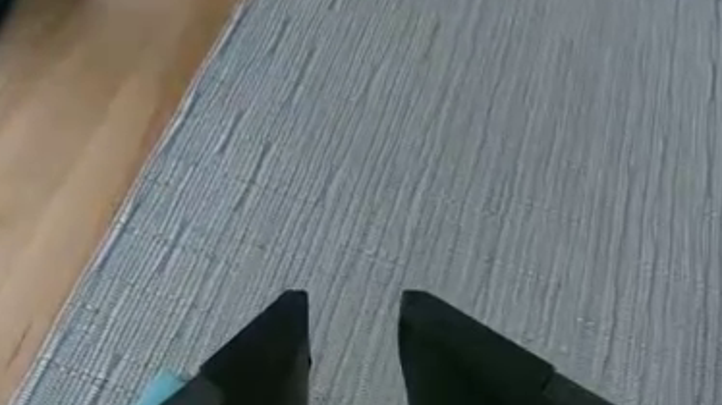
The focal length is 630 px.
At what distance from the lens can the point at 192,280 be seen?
0.220 m

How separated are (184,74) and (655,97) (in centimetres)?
21.1

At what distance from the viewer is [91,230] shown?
0.731 feet

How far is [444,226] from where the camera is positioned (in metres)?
0.247

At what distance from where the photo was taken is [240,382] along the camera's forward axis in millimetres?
70

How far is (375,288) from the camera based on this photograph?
0.756ft

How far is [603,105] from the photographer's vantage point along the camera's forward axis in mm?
289

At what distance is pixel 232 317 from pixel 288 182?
0.059 metres

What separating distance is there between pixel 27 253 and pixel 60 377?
0.048 metres

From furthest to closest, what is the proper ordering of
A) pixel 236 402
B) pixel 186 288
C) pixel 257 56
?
pixel 257 56 > pixel 186 288 > pixel 236 402

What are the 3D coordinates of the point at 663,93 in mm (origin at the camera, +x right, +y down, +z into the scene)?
(136, -49, 297)

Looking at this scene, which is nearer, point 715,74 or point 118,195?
point 118,195

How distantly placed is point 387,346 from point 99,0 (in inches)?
7.82

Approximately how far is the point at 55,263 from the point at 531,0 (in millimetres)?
247

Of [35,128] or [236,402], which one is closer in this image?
[236,402]

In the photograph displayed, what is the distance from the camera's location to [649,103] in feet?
0.963

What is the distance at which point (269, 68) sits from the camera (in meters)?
0.270

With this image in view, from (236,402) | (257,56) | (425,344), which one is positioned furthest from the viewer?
(257,56)

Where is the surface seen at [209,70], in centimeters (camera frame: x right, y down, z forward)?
(-6.6, -5.7, 26.5)

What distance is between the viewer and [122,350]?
8.06 inches

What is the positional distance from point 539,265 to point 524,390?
182 millimetres

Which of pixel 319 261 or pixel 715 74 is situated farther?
pixel 715 74

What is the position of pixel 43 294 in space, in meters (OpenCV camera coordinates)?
(-0.112, 0.032, 0.209)
